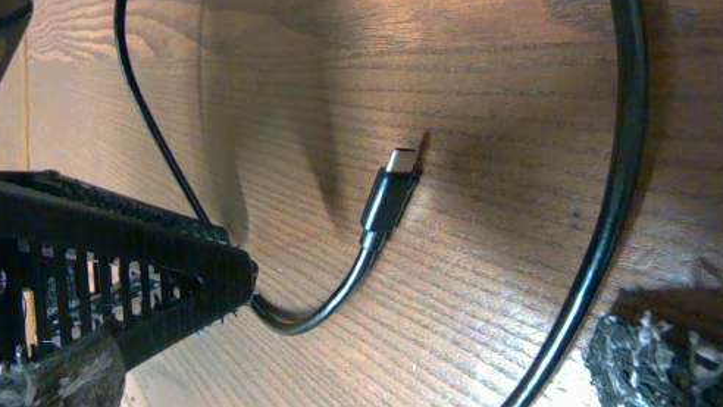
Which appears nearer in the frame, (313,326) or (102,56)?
(313,326)

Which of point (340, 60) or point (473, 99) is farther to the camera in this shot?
point (340, 60)

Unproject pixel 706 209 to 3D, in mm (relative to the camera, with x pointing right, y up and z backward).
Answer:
(60, -1, -84)

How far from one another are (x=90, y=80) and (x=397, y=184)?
1.200ft

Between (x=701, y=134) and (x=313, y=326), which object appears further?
(x=313, y=326)

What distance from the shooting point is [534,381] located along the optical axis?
4.27 inches

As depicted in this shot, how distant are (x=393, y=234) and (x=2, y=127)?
0.764m

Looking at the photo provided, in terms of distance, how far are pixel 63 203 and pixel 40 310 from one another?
2.5 cm

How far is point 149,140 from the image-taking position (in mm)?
292

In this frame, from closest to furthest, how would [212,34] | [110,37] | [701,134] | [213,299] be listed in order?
[701,134]
[213,299]
[212,34]
[110,37]

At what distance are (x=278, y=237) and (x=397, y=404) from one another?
0.077 m

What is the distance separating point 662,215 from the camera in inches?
3.51

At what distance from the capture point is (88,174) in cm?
40.7

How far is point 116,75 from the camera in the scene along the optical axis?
0.335 metres

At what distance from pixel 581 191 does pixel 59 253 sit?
0.116 meters

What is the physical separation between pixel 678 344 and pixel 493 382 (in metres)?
0.043

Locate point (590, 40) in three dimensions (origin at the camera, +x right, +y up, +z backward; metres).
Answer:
(0.046, 0.033, -0.097)

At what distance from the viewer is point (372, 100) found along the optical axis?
144 millimetres

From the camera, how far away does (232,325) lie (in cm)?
21.9

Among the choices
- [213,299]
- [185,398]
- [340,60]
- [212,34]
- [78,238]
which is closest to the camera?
[78,238]

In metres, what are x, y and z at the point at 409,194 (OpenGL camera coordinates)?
(0.013, 0.002, -0.134)

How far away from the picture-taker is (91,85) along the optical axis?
1.275 feet

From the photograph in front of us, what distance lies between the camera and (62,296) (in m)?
0.111
